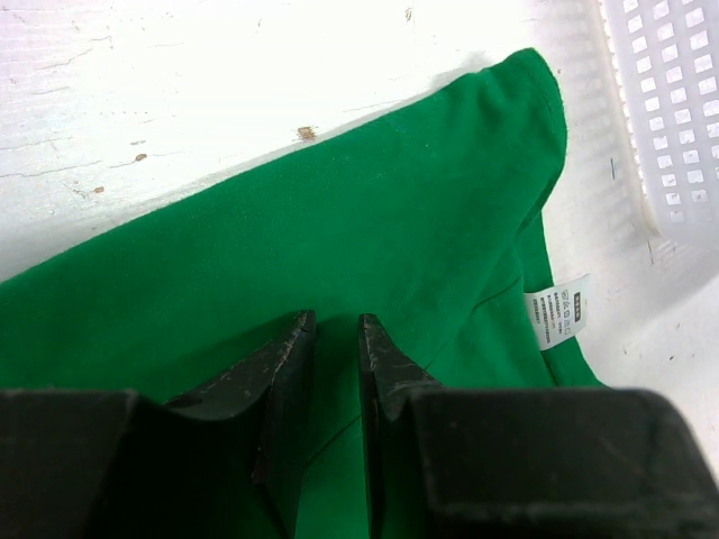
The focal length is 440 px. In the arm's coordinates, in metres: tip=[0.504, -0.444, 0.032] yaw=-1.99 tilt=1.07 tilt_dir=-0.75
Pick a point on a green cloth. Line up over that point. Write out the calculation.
Green cloth: pixel (402, 219)
Spot straight below the gripper: (335, 323)
Offset right in the image ≈ 0.036 m
Offset up in the image ≈ 0.041 m
Image right, in the arm's axes = (cos(yaw), sin(yaw)) = (cos(-1.99), sin(-1.99)) = (-0.407, -0.913)
Image up, in the arm's axes = (-sin(yaw), cos(yaw)) = (0.913, -0.407)
Move = offset right × image right + offset up × image up = 0.036 × (-0.407, -0.913) + 0.041 × (0.913, -0.407) = (0.023, -0.050) m
New position = tip + move = (0.504, -0.444) + (0.023, -0.050) = (0.527, -0.494) m
Length of the move = √(0.023² + (-0.050)²) = 0.055 m
Already lined up (within 0.02 m)? 0.055 ≥ 0.02, so no
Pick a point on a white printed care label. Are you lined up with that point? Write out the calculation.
White printed care label: pixel (557, 308)
Spot straight below the gripper: (335, 323)
Offset right in the image ≈ 0.114 m
Offset up in the image ≈ 0.006 m
Image right, in the arm's axes = (cos(yaw), sin(yaw)) = (cos(-1.99), sin(-1.99)) = (-0.407, -0.913)
Image up, in the arm's axes = (-sin(yaw), cos(yaw)) = (0.913, -0.407)
Move = offset right × image right + offset up × image up = 0.114 × (-0.407, -0.913) + 0.006 × (0.913, -0.407) = (-0.041, -0.107) m
New position = tip + move = (0.504, -0.444) + (-0.041, -0.107) = (0.463, -0.551) m
Length of the move = √((-0.041)² + (-0.107)²) = 0.115 m
Lined up (within 0.02 m)? 0.115 ≥ 0.02, so no
